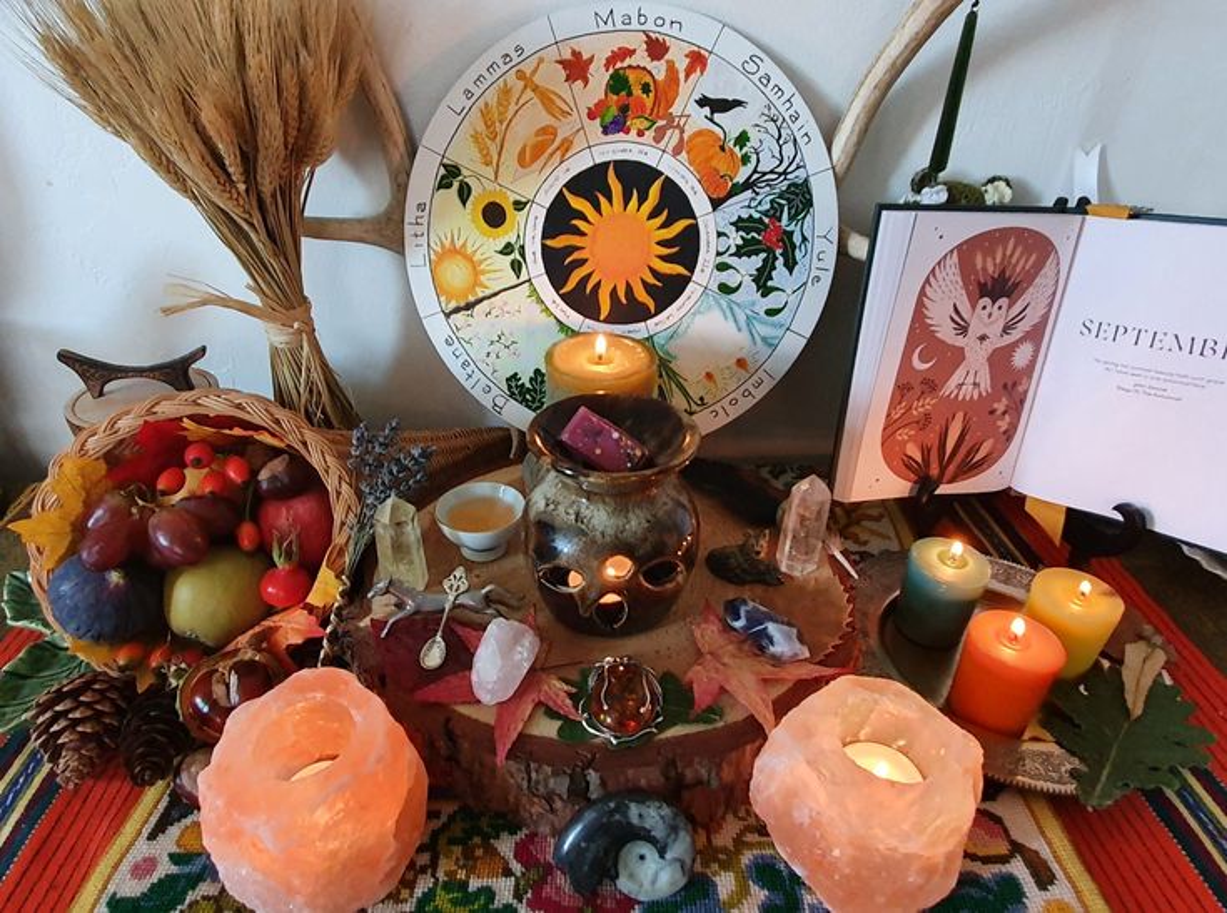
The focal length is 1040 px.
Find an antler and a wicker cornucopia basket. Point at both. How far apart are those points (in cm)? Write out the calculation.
Antler: at (394, 162), depth ≈ 66.4 cm
Wicker cornucopia basket: at (207, 406), depth ≈ 60.5 cm
Gap across the image ≈ 18.5 cm
Depth gap = 66.4 - 60.5 = 5.9 cm
Distance = √(gap across the image² + depth gap²) = √(18.5² + 5.9²) = 19.4 cm
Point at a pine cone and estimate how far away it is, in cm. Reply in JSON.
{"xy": [80, 723], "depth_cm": 58.3}
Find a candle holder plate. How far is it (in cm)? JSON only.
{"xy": [942, 670], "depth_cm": 62.9}
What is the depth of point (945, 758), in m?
0.486
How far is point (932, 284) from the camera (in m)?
0.646
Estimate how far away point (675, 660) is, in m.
0.570
